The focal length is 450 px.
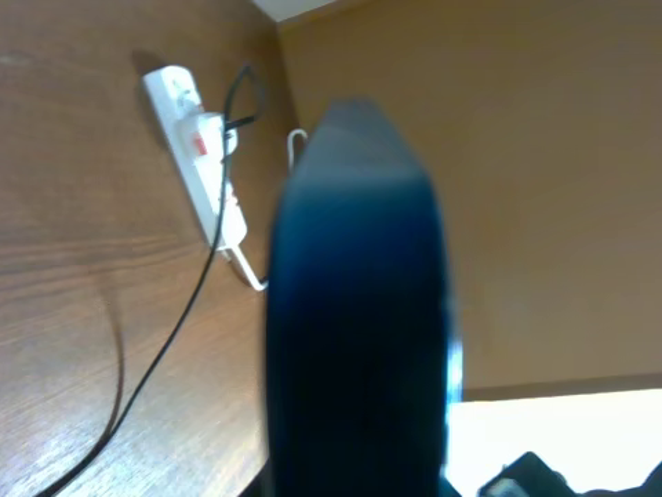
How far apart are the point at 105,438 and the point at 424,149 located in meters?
0.719

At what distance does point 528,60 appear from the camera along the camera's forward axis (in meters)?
0.798

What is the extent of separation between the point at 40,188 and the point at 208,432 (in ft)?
0.911

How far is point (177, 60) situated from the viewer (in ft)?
1.797

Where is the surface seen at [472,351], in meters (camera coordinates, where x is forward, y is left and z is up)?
(0.882, -0.284, -0.206)

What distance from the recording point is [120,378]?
0.371 metres

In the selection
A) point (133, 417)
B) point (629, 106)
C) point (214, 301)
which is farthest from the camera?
point (629, 106)

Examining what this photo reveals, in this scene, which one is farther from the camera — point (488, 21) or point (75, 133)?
point (488, 21)

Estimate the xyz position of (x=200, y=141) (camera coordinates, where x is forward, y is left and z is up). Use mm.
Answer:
(471, 134, 111)

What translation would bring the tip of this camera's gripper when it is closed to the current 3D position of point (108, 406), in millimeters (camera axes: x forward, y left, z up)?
(259, 176, -89)

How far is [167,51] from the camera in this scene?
0.532 metres

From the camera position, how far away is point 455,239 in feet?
2.856

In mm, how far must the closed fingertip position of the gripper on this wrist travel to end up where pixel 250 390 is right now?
488

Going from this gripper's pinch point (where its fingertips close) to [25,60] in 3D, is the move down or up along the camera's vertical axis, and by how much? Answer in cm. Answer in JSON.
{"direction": "up", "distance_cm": 17.7}

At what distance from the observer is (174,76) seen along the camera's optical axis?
0.491 m

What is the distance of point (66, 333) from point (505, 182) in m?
0.745

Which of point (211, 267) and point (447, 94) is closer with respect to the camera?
point (211, 267)

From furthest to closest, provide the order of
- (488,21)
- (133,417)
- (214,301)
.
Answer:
(488,21)
(214,301)
(133,417)

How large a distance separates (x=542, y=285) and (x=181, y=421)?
2.232ft

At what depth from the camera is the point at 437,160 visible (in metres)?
0.867

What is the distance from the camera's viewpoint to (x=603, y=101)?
2.519 feet

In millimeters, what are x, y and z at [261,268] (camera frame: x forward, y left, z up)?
(648, 99, -29)

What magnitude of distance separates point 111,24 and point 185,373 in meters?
0.351

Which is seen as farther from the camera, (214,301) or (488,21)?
(488,21)

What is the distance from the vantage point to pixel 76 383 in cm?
33.3

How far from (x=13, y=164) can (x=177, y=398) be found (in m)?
0.239

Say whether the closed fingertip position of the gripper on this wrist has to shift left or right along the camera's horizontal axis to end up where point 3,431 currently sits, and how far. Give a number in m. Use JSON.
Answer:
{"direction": "left", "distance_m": 0.203}
